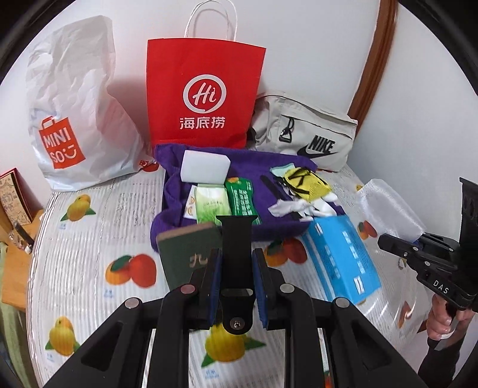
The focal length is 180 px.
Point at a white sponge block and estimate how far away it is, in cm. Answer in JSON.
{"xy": [200, 167], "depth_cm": 30.9}
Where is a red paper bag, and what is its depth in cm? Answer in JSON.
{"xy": [201, 84], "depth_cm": 28.9}
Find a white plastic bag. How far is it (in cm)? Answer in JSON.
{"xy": [85, 140], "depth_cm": 20.6}
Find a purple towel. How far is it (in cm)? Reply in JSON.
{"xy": [249, 164], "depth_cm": 42.1}
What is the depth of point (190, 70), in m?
0.260
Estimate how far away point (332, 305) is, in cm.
6.6
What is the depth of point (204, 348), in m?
0.178
